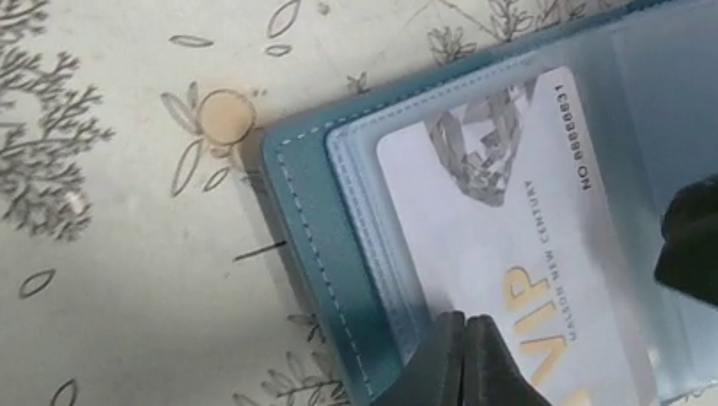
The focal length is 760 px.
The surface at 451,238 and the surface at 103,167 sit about 6.4 cm from each other.
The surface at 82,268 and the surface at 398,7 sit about 7.7 cm from each other.
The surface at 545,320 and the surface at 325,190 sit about 5.8 cm from each other.
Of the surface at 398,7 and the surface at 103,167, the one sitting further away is the surface at 398,7.
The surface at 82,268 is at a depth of 13.0 cm.
